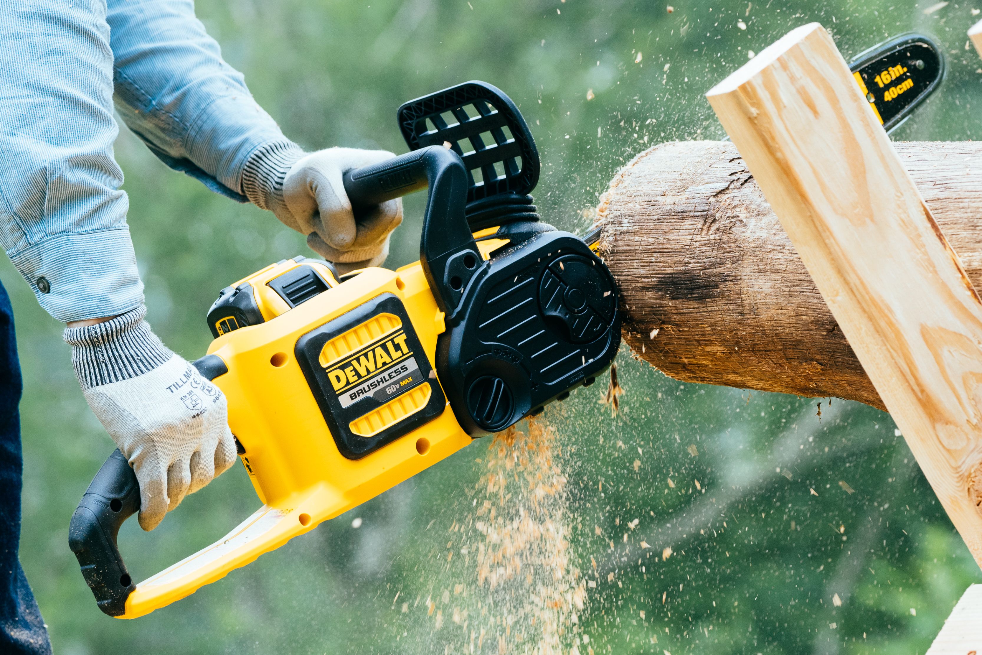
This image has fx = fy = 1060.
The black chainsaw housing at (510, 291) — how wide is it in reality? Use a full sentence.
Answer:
Width-wise, the black chainsaw housing at (510, 291) comes in at 12.8 cm.
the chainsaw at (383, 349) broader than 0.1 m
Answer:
Yes
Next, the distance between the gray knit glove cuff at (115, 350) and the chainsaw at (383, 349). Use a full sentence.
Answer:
The distance of the gray knit glove cuff at (115, 350) from the chainsaw at (383, 349) is about 20.9 cm.
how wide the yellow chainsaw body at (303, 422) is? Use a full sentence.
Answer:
The yellow chainsaw body at (303, 422) is roughly 19.6 cm across.
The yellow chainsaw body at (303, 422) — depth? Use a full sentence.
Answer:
Along the camera's viewing axis, the yellow chainsaw body at (303, 422) is 86.0 cm out.
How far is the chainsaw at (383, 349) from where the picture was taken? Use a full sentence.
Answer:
Along the camera's viewing axis, the chainsaw at (383, 349) is 87.8 cm out.
